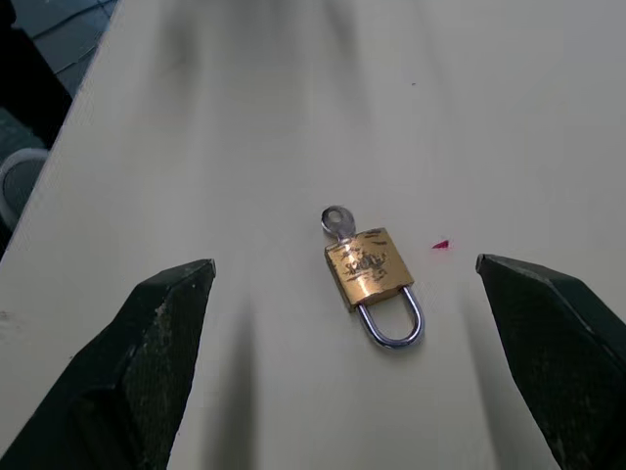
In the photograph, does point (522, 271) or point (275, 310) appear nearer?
point (522, 271)

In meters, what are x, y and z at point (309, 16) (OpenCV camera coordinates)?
(0.001, -0.127, 0.222)

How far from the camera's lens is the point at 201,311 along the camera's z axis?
0.093m

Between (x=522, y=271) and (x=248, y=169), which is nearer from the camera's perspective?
(x=522, y=271)

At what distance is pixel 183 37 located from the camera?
21.7cm

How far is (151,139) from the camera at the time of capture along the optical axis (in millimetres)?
180

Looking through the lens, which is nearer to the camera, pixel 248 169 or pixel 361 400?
pixel 361 400

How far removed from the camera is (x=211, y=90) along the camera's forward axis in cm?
19.6

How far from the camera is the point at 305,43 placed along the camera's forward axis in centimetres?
21.1

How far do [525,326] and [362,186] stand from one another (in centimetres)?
9.2

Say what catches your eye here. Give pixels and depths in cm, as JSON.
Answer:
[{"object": "key", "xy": [336, 221], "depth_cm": 15.1}]

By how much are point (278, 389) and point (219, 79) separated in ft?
0.511

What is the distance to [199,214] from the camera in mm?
157

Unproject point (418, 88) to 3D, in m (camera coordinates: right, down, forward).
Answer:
(0.055, -0.073, 0.191)

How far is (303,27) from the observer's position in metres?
0.217

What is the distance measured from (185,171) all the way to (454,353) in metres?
0.129

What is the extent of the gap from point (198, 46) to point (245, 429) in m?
0.195

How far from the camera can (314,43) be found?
21.1 centimetres
